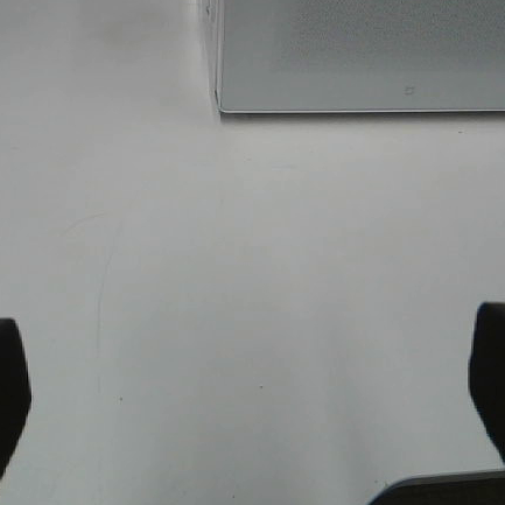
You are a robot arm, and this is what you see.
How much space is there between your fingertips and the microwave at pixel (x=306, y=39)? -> 39.4cm
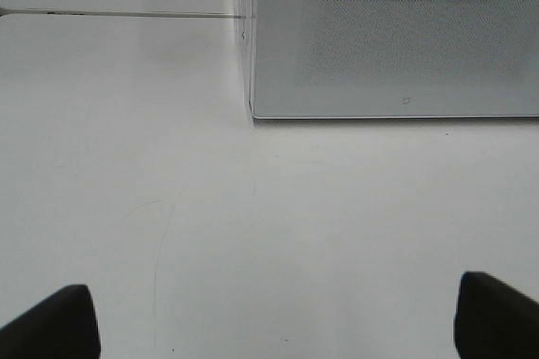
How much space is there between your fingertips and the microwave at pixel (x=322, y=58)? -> 40.8cm
